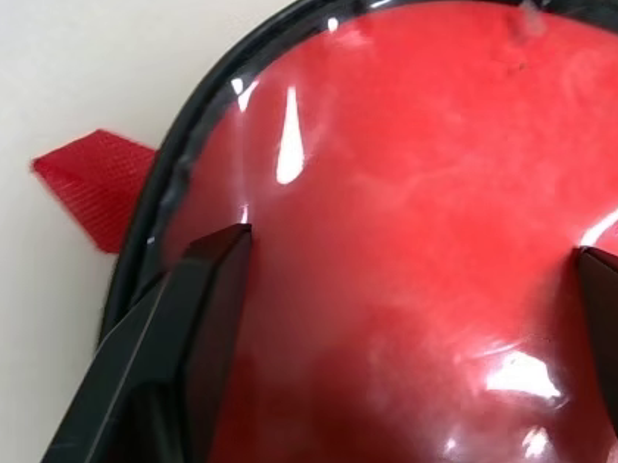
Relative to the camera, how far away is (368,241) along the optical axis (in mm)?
127

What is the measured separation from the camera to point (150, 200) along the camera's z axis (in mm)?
127

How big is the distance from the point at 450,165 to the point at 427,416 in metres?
0.056

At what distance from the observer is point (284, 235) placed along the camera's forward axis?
12.9 cm

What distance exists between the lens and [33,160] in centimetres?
14.9

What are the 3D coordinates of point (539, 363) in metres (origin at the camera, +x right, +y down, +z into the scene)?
(0.049, 0.028, 0.119)

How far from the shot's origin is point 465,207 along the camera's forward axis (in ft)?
0.423

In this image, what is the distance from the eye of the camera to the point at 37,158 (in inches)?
5.85

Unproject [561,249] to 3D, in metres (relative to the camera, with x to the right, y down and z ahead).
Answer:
(0.057, 0.004, 0.126)

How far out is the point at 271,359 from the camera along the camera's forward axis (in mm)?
123

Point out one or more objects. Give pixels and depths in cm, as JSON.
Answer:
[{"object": "round ping-pong paddle", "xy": [483, 255], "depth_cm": 12.6}]

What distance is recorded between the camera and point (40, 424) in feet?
0.444

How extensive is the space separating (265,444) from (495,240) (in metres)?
0.065

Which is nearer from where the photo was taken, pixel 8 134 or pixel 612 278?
pixel 612 278

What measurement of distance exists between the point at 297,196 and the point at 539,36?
7.3 cm

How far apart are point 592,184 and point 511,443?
0.201ft
